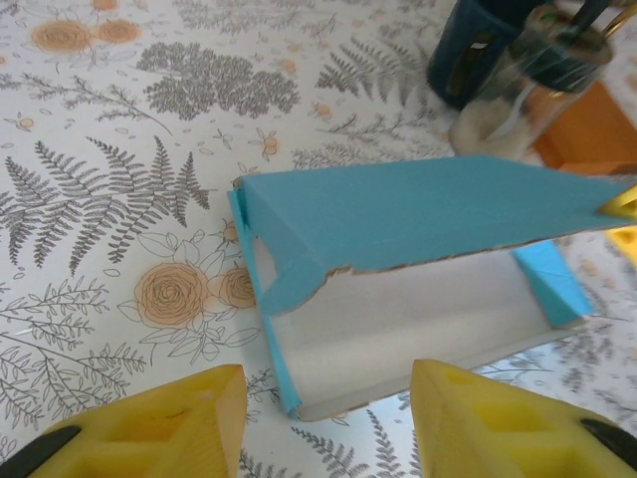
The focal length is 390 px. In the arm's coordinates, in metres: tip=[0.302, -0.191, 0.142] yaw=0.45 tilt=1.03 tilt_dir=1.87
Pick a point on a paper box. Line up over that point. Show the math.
Paper box: at (398, 319)
Going straight down, the gripper lands at: (271, 434)
Gap right in the picture: about 0.077 m
Gap up in the picture: about 0.067 m
Picture right, in the arm's axes = (cos(yaw), sin(yaw)) = (cos(0.45), sin(0.45)) = (0.900, 0.435)
Picture up, in the arm's axes = (-sin(yaw), cos(yaw)) = (-0.435, 0.900)
Move = gap right * picture right + gap up * picture up = 0.077 * (0.900, 0.435) + 0.067 * (-0.435, 0.900) = (0.040, 0.094) m
Goal = tip + move = (0.302, -0.191) + (0.040, 0.094) = (0.342, -0.097) m
Length of the move = sqrt(0.040^2 + 0.094^2) = 0.102 m
Lined up before the move (within 0.02 m)? 0.102 >= 0.02, so no
